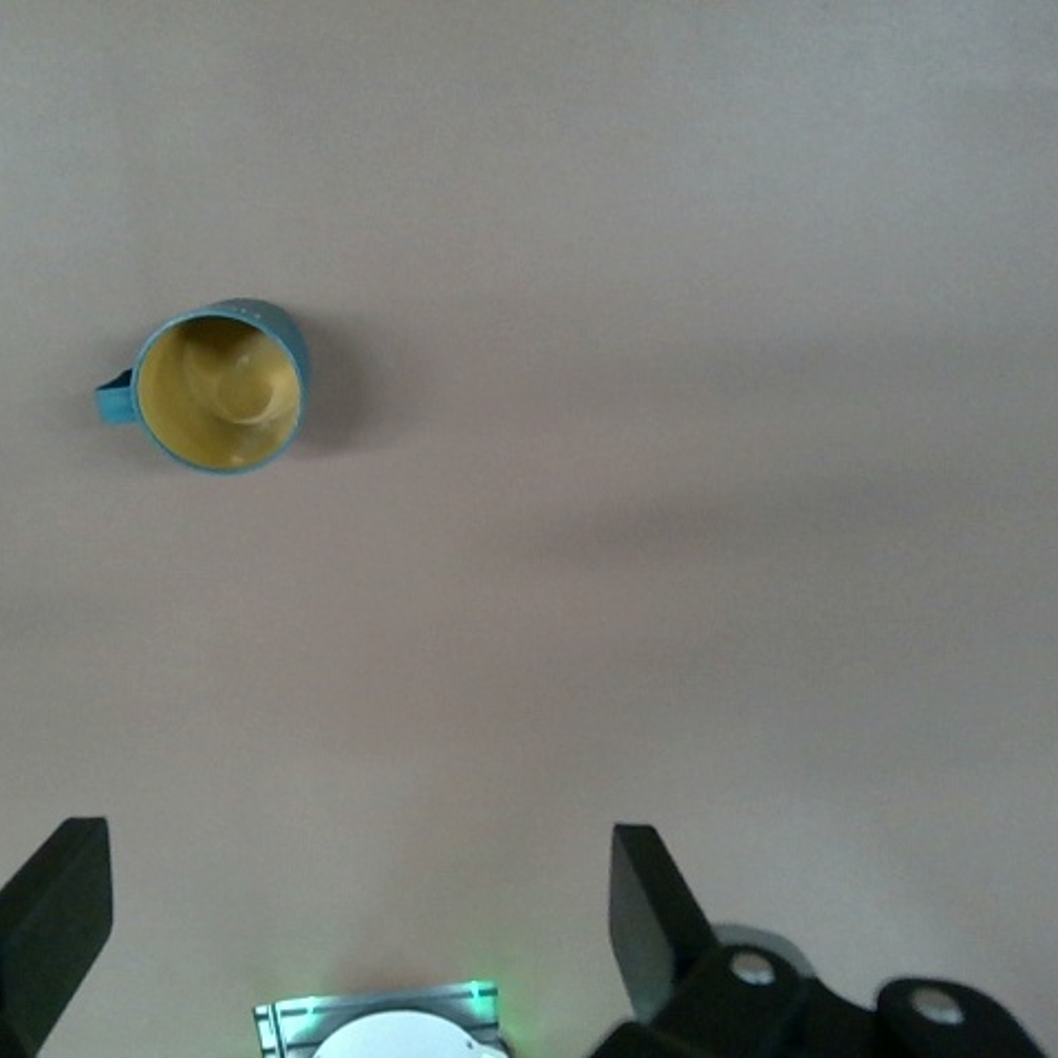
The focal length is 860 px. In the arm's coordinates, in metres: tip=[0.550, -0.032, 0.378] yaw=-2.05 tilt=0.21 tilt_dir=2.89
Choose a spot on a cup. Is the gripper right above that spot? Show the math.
Cup: pixel (214, 384)
Going straight down, the gripper lands at: (369, 432)
Error right in the image ~ -0.091 m
Error up in the image ~ 0.032 m
Image right, in the arm's axes = (cos(yaw), sin(yaw)) = (cos(-2.05), sin(-2.05)) = (-0.461, -0.887)
Image up, in the arm's axes = (-sin(yaw), cos(yaw)) = (0.887, -0.461)
Move = error right * image right + error up * image up = -0.091 * (-0.461, -0.887) + 0.032 * (0.887, -0.461) = (0.070, 0.066) m
Goal = tip + move = (0.550, -0.032) + (0.070, 0.066) = (0.620, 0.034) m
Length of the move = sqrt(0.070**2 + 0.066**2) = 0.096 m
Lined up (within 0.02 m)? 0.096 >= 0.02, so no
